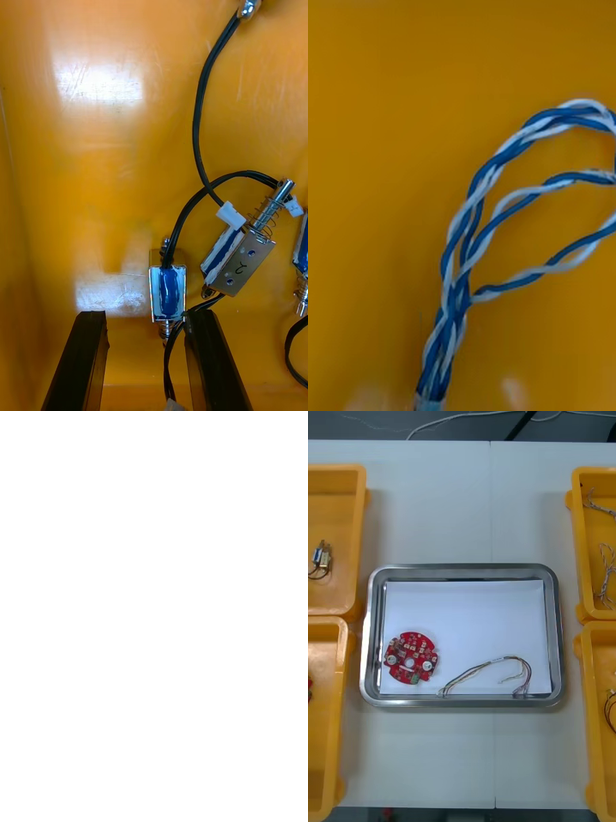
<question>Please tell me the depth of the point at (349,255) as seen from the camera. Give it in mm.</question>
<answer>~95 mm.</answer>
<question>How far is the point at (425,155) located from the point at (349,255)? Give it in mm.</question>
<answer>~23 mm.</answer>
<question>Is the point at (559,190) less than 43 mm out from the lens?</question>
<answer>Nope.</answer>
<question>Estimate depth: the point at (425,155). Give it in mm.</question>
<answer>~90 mm.</answer>
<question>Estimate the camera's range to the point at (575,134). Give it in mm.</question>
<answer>~92 mm.</answer>
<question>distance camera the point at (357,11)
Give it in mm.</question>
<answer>~82 mm.</answer>
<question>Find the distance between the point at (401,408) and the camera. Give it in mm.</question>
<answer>~106 mm.</answer>
